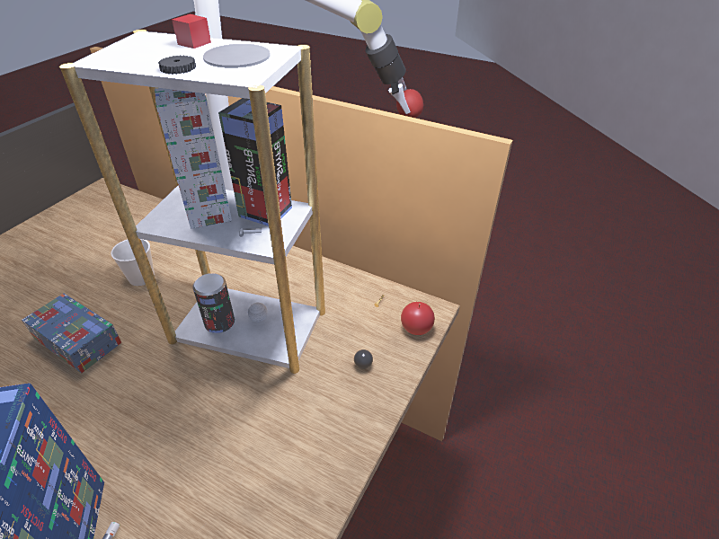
Prompt: Along the viewing direction, how far away is the box at (193, 155) in centimeters? Round it. Digits only.
Response: 78

Prompt: How far does the point at (528, 249) lie from the point of view of this shot in centimeters? Round it. Digits only.
Response: 258

Prompt: Find the real distance, not the image one, between the point at (229, 331) and the box at (193, 155). In centimeters, please. Round it. Digits only.
Response: 42

Prompt: From the camera's point of view, is the coaster at (236, 56) or the ball at (363, 358) farther away?
Response: ball

Prompt: Is the point at (229, 331) nearer to the point the photo was taken from than the point at (661, 378)? Write 1 for yes and 0 for no.
Response: 1

Prompt: Depth estimate for the point at (228, 307), please. In centimeters, please. Round it. Digits only.
Response: 103

